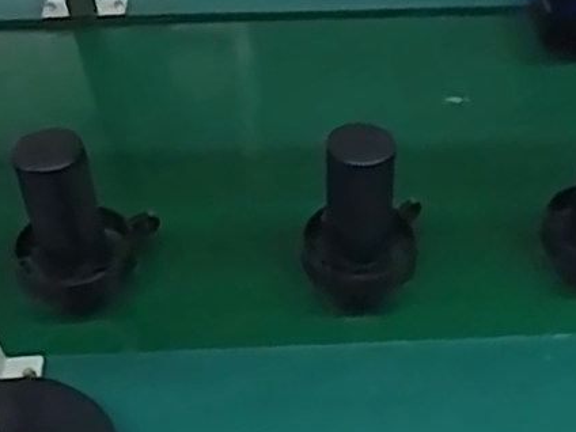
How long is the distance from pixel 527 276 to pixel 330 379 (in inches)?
10.45

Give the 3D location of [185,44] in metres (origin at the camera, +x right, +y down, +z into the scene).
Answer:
(-0.182, -0.308, 1.583)

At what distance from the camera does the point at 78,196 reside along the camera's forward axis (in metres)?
0.713

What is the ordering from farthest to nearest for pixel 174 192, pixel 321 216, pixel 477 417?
pixel 174 192
pixel 321 216
pixel 477 417

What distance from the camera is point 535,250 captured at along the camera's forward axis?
86.4cm

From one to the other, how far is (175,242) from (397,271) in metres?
0.225

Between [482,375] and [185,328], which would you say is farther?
[185,328]

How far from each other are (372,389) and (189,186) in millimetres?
292

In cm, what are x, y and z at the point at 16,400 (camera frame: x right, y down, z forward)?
(-20.1, 13.8, 66.9)

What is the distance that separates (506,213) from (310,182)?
20.5 centimetres

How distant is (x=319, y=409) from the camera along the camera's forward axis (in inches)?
27.24

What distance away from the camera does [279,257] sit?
32.26 inches

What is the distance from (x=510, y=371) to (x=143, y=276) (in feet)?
1.119

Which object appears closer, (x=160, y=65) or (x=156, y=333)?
(x=156, y=333)

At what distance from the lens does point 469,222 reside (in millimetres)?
874

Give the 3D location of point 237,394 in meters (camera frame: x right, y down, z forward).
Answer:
(-0.040, 0.142, 0.698)

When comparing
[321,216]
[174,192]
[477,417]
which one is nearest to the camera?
[477,417]

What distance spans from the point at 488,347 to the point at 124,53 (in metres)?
1.052

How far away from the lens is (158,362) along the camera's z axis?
72.8 centimetres

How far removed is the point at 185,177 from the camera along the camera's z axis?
0.874m

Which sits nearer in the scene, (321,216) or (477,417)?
(477,417)

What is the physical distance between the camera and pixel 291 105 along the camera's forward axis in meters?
1.612

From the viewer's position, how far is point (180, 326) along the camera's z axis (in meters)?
0.782
